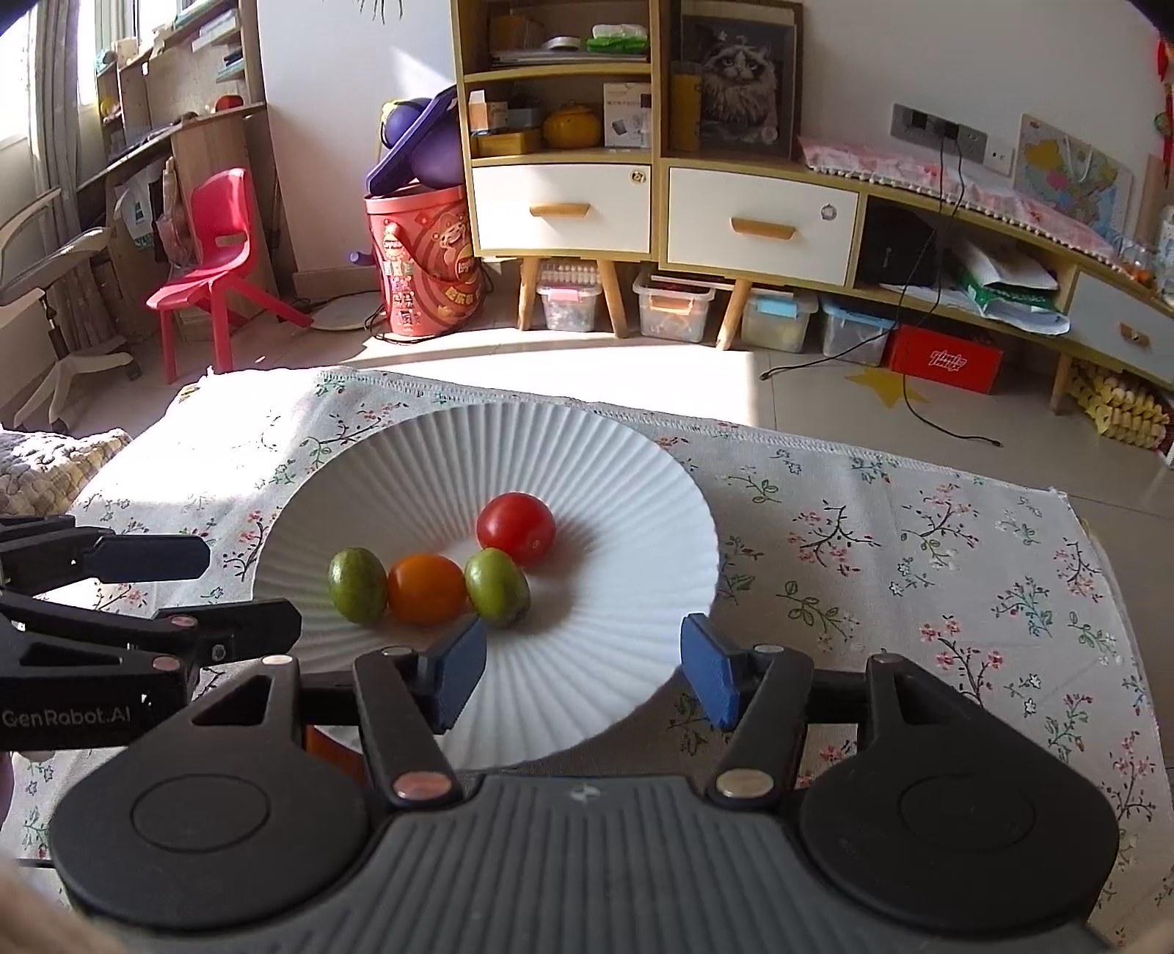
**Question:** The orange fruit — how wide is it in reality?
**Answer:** Approx. 0.035 meters.

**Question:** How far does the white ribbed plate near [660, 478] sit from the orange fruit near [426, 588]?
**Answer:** Approx. 0.123 meters.

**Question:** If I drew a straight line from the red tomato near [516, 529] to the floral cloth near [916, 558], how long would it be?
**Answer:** Approx. 0.227 meters.

